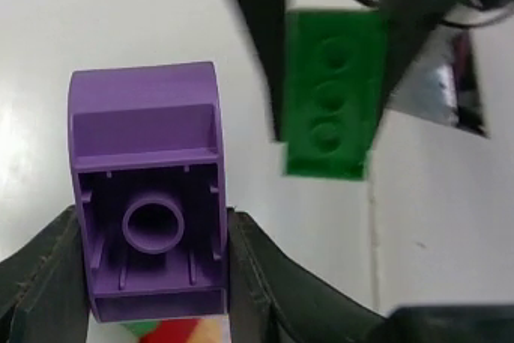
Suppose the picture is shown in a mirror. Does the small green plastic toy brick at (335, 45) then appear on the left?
yes
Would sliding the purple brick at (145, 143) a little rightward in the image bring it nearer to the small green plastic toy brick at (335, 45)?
yes
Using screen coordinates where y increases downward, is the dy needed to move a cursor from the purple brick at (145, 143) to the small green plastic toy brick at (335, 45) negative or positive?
negative
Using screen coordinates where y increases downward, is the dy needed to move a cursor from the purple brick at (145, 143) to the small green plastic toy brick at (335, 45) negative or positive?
negative
